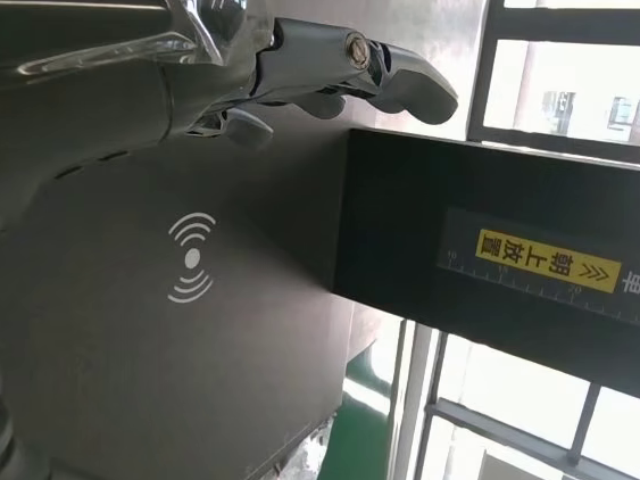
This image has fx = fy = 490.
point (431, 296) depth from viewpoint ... 35.3 centimetres
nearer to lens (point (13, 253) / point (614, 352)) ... point (13, 253)
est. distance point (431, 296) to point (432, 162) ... 9.6 centimetres
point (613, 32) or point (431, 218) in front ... point (431, 218)
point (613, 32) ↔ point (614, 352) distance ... 235.1 centimetres
